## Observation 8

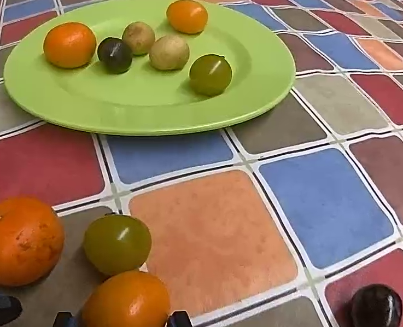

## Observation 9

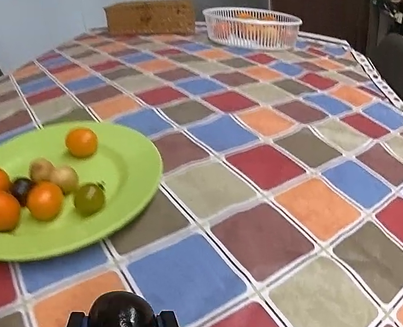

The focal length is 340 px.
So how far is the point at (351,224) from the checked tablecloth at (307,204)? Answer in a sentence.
The distance separating the point at (351,224) and the checked tablecloth at (307,204) is roughly 4.6 cm.
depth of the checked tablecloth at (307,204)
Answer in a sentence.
The distance between the lens and the checked tablecloth at (307,204) is 30.5 cm.
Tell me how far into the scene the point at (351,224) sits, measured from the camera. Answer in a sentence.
Along the camera's viewing axis, the point at (351,224) is 28.6 cm out.
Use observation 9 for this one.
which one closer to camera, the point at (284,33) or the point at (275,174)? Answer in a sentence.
When the point at (284,33) and the point at (275,174) are compared by distance to the camera, the closer is the point at (275,174).
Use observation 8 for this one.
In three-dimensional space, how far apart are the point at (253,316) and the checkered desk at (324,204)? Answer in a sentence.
The Euclidean distance from the point at (253,316) to the checkered desk at (324,204) measures 7.9 cm.
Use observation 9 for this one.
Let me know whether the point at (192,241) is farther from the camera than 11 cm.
yes
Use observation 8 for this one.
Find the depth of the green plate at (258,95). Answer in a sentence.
Judging by eye, the green plate at (258,95) is 21.1 cm from the camera.
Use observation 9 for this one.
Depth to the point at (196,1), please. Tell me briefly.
The depth of the point at (196,1) is 121.2 cm.
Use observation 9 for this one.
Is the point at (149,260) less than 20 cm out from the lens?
no
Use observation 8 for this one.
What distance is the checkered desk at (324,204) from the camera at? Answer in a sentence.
Along the camera's viewing axis, the checkered desk at (324,204) is 18.0 cm out.
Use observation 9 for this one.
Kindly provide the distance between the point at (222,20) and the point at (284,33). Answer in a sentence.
The distance of the point at (222,20) from the point at (284,33) is about 15.5 cm.
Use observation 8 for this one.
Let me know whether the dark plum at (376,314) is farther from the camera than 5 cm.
yes
